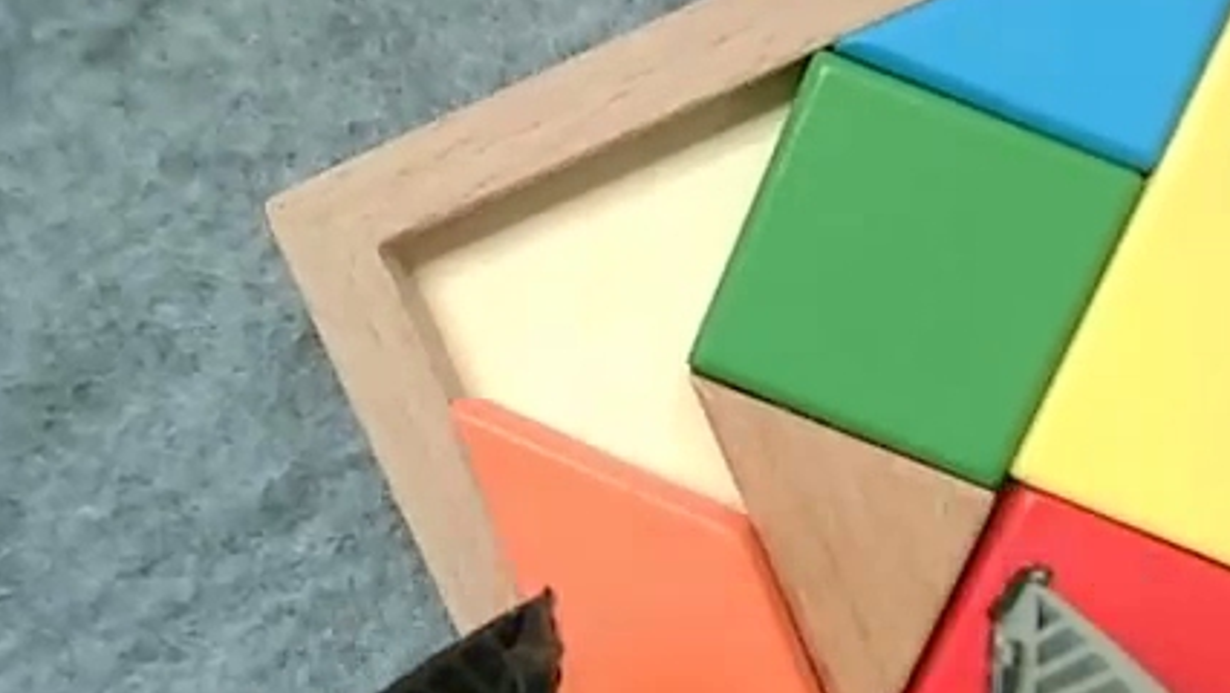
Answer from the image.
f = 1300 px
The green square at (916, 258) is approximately 3 centimetres in width.
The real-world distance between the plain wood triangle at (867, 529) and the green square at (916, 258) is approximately 3 centimetres.
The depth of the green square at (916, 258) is 13 centimetres.
